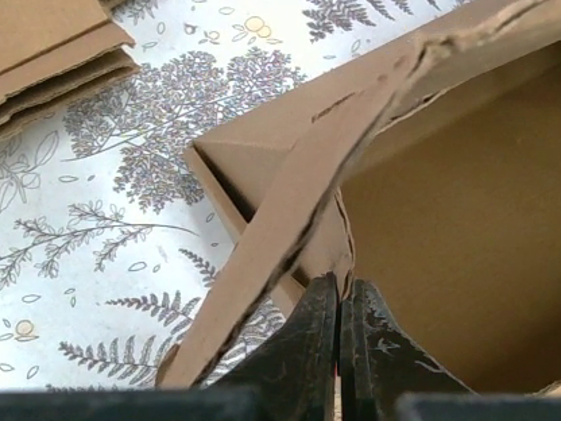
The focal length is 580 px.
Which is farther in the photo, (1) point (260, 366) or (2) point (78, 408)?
(1) point (260, 366)

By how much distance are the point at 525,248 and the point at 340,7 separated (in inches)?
7.33

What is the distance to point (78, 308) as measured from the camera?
29.6cm

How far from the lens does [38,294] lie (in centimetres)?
29.8

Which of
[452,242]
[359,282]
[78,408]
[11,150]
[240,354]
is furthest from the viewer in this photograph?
[11,150]

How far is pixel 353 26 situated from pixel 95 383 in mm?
240

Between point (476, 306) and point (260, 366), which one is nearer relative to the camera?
point (260, 366)

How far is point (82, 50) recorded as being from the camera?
28.3 cm

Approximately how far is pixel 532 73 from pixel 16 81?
274mm

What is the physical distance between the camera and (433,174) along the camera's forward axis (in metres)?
0.30

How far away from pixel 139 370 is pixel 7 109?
0.434 feet

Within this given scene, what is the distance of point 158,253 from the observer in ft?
1.00

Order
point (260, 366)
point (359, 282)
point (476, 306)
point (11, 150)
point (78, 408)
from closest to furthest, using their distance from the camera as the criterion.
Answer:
point (78, 408) < point (260, 366) < point (359, 282) < point (476, 306) < point (11, 150)

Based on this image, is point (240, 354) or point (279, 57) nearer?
point (240, 354)

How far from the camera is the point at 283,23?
1.126ft

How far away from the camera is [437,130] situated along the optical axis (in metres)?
0.32

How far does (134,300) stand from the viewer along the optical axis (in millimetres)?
298

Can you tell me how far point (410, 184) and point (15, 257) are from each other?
0.20 meters

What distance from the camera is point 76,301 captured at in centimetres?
29.7

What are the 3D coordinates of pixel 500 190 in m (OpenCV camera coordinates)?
(0.110, -0.010, 0.276)

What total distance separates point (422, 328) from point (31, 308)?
188 millimetres

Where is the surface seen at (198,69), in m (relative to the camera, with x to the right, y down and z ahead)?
(-0.044, -0.079, 0.333)

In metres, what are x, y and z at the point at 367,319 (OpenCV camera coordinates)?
(0.017, 0.020, 0.108)
